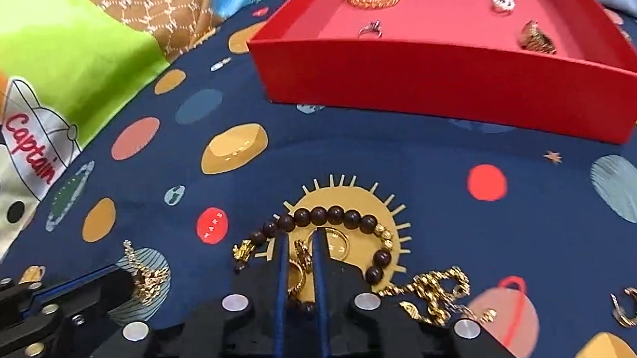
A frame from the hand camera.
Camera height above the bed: 5.1 in.
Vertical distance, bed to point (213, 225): 0.0 in.
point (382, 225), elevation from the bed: 0.0 in.
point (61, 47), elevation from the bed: 3.5 in.
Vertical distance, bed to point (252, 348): 2.3 in.
